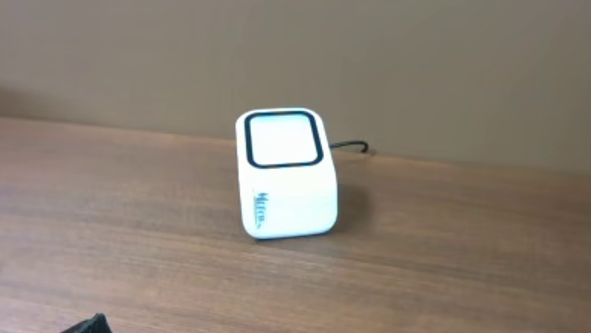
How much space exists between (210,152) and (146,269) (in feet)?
0.817

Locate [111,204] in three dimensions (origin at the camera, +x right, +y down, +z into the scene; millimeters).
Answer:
(-193, 41, 549)

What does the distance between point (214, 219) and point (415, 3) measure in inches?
12.98

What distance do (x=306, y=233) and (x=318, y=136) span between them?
0.337ft

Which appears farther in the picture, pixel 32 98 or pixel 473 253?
pixel 32 98

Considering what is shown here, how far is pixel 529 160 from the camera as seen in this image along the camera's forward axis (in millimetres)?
592

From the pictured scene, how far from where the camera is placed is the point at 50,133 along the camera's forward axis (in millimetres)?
739

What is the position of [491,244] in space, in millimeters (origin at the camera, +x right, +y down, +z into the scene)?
(187, 74, 451)

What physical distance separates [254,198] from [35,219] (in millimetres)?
233

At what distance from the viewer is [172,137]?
718mm

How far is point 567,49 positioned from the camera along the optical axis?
526 millimetres

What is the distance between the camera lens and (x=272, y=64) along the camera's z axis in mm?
644

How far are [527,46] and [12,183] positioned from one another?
0.611m

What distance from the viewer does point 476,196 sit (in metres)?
0.536

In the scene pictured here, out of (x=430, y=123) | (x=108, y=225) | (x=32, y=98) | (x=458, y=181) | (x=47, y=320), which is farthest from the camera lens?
(x=32, y=98)

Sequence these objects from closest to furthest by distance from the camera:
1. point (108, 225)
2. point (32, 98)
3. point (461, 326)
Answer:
point (461, 326) < point (108, 225) < point (32, 98)

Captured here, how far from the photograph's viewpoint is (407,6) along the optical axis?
561 mm

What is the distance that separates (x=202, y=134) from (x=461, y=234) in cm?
40.1

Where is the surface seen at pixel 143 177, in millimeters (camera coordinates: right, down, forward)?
(-177, 13, 605)

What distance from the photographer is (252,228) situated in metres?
0.468

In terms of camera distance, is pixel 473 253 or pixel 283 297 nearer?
pixel 283 297

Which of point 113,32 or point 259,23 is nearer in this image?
point 259,23

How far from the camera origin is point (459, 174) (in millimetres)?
588
